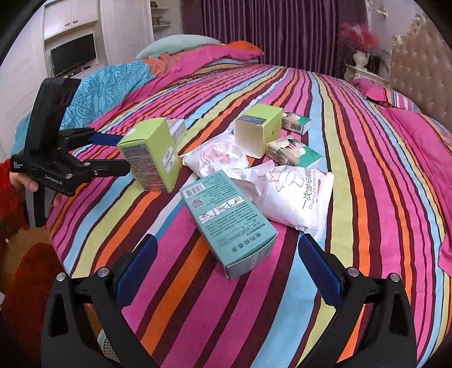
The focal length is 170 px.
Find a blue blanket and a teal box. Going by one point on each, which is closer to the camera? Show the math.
Blue blanket: pixel (104, 88), depth: about 41.4 cm
Teal box: pixel (240, 237), depth: about 12.0 cm
Comparison: 12.0 < 41.4
Answer: teal box
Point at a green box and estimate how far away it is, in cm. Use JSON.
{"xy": [148, 147], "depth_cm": 17.1}
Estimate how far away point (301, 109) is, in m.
0.393
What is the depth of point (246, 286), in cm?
13.5
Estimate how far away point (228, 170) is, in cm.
19.6
